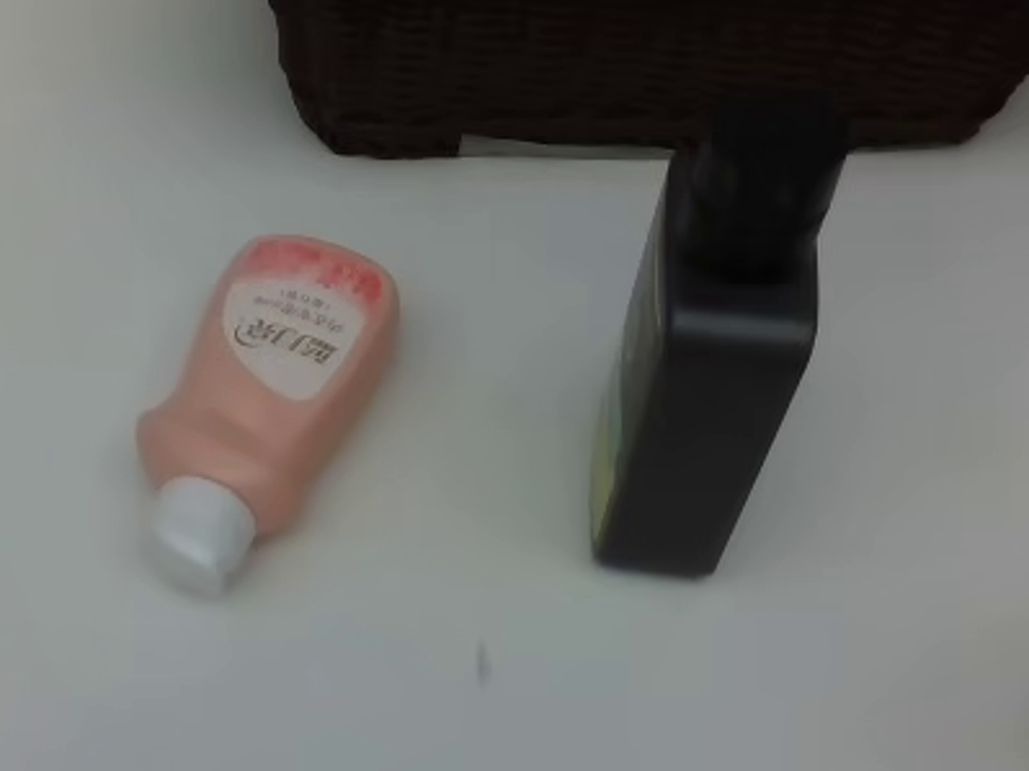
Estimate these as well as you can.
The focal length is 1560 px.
Q1. Would it be wrong to say the pink tube is in the left half of the picture?
A. no
B. yes
A1. A.

Q2. Moving leftward in the image from the pump bottle at pixel (707, 377), is the gripper heading away from or toward the pink tube?
A. away from
B. toward
A2. B.

